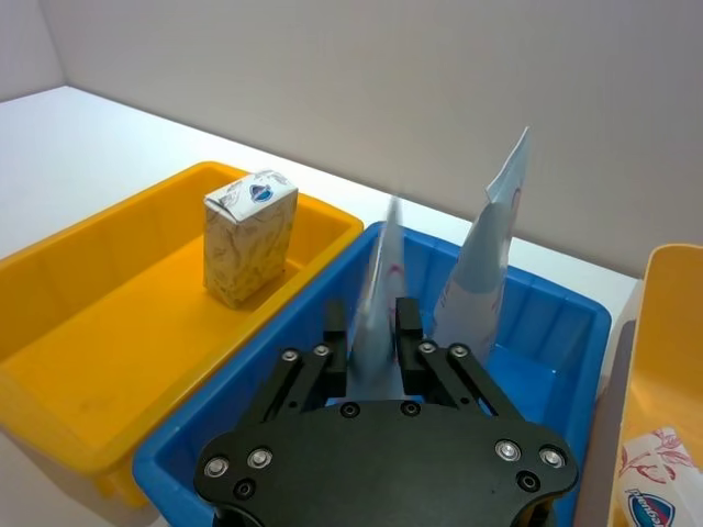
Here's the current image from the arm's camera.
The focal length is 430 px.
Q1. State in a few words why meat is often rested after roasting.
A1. To help it keep its juices

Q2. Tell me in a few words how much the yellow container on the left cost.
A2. Can't tell from the photo

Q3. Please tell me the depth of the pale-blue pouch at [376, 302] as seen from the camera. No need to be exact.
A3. ~0.16 metres

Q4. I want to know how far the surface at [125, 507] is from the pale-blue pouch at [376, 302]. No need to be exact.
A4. ~0.18 metres

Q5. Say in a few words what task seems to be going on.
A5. A gripper handling packages in bins

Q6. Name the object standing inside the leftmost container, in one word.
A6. Box

